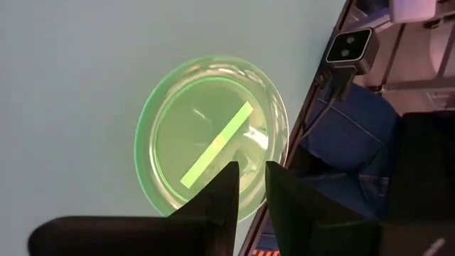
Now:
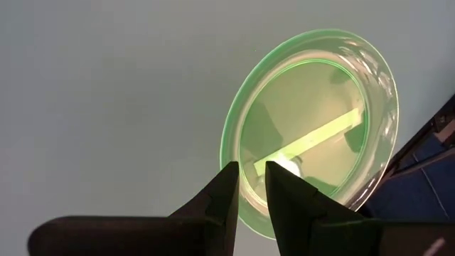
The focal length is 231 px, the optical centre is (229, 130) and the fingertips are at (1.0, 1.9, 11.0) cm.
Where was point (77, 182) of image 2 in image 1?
out of view
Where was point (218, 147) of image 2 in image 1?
[137, 180]
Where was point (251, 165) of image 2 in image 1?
[177, 182]
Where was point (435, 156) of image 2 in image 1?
[323, 110]
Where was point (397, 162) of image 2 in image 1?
[303, 123]
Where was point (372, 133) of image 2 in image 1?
[267, 115]
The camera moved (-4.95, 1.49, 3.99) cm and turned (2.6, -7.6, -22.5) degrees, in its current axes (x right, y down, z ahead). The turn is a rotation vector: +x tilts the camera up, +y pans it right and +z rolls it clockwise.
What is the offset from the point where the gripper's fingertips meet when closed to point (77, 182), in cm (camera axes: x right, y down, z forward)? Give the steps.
Match in image 1: out of view, so can't triangulate
Depth by eye ≈ 12.5 cm
Right of the camera = (x − centre x) × depth ÷ focal length = (77 − 229) × 12.5 ÷ 231 = -8.2 cm
Down from the camera = (y − centre y) × depth ÷ focal length = (182 − 130) × 12.5 ÷ 231 = 2.8 cm
Offset = (right, down, depth) − fingertips = (-8.2, 2.8, 12.5) − (1.0, 1.9, 11.0) = (-9.2, 0.9, 1.5) cm
If I closed now, would that point be between the fingertips? no
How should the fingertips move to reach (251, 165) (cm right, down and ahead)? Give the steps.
Match in image 1: (177, 182)
Lens distortion: small
With the camera's turn undone = (177, 182) rotated by (-2.6, 7.6, 22.5) degrees = (190, 174)
Disparity in x = 190 − 251 = -61 px
Pixels from centre = 190 − 229 = -39 px
Depth = (focal length × move right − pixels from centre × move ahead) ÷ disparity = (231 × (-4.95) − (-39) × 3.99) ÷ (-61) = (-1143.45 − (-155.61)) ÷ (-61) = -987.84 ÷ (-61) = 16.2 cm
Right of the camera = (x − centre x) × depth ÷ focal length = (251 − 229) × 16.2 ÷ 231 = 1.5 cm
Down from the camera = (y − centre y) × depth ÷ focal length = (165 − 130) × 16.2 ÷ 231 = 2.5 cm
Offset = (right, down, depth) − fingertips = (1.5, 2.5, 16.2) − (1.0, 1.9, 11.0) = (0.5, 0.6, 5.2) cm
If I closed now, would that point be between the fingertips? no
